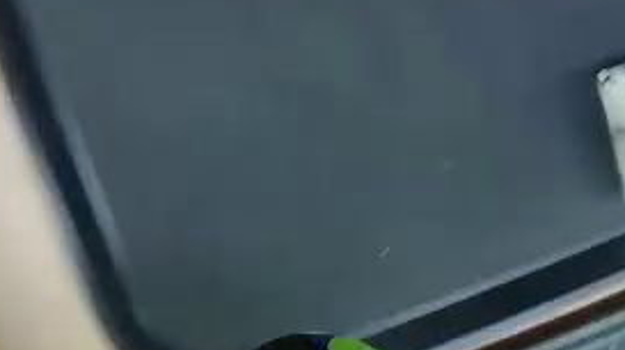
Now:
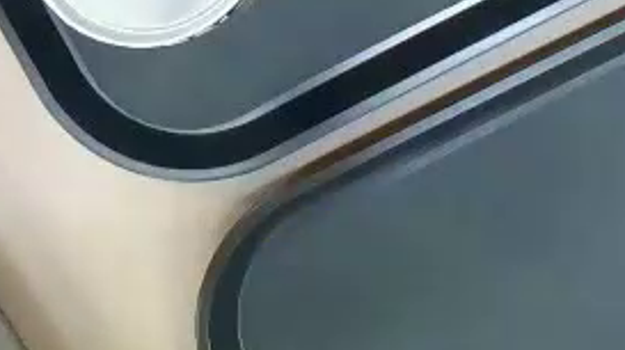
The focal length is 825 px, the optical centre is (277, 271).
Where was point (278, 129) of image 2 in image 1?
out of view
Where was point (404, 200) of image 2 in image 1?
out of view
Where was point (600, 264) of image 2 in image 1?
out of view
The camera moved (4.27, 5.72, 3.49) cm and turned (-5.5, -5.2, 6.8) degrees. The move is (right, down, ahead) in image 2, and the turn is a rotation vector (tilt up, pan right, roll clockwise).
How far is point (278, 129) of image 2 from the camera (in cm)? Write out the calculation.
Same point in image 1: out of view, so can't triangulate
Depth ~ 28.0 cm
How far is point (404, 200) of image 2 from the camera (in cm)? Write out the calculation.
Same point in image 1: out of view, so can't triangulate
Depth ~ 29.1 cm
